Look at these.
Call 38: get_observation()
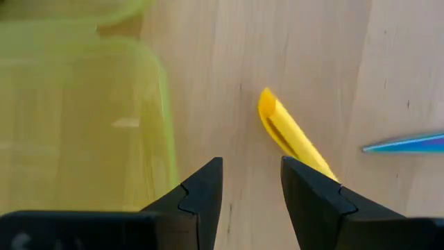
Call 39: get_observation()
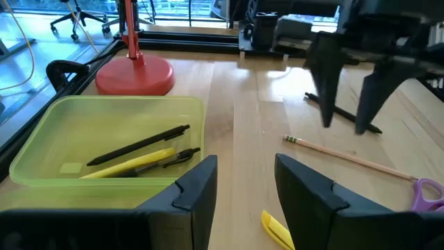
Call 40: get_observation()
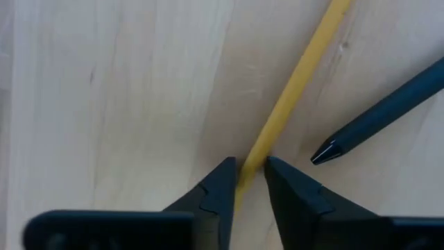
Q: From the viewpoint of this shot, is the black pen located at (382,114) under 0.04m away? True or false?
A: false
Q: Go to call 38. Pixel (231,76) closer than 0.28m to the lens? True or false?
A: true
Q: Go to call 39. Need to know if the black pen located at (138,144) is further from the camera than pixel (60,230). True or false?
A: true
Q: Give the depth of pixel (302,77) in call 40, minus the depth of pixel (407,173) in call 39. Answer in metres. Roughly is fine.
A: -0.23
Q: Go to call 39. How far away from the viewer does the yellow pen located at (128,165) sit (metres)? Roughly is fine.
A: 0.29
